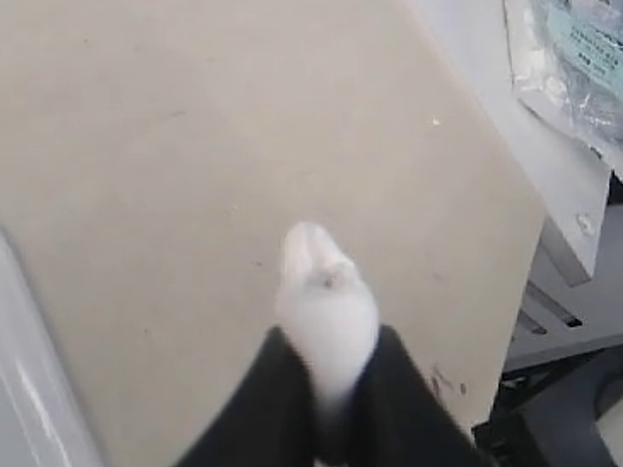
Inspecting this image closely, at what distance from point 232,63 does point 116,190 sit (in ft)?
0.50

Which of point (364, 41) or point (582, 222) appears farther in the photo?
point (582, 222)

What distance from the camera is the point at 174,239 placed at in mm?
425

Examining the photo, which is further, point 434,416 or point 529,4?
point 529,4

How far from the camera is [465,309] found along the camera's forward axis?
622 millimetres

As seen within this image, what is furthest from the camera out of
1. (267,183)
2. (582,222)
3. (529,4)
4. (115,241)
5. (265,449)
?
(529,4)

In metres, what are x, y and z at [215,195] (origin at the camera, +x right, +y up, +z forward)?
(-0.052, 0.021, 0.461)

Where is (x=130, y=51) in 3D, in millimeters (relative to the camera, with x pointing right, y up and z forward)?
(-99, 99, 454)

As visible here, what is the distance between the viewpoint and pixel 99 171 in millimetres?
404

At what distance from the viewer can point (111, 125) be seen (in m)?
0.42

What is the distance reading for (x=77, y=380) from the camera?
0.35 metres

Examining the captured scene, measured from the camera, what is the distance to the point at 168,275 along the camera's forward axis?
1.349 ft

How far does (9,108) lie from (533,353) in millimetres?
1566

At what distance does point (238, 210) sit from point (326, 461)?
0.37m

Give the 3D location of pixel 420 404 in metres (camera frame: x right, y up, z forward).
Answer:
(0.012, -0.018, 0.093)

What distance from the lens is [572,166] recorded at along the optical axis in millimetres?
948

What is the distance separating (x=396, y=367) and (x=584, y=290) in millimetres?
1711

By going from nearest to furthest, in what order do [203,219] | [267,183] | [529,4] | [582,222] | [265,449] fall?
[265,449] → [203,219] → [267,183] → [582,222] → [529,4]

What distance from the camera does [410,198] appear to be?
0.63 metres

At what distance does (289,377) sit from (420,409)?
0.02 m

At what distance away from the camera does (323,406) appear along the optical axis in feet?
0.33

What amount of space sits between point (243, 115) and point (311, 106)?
0.08m

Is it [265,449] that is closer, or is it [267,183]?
[265,449]
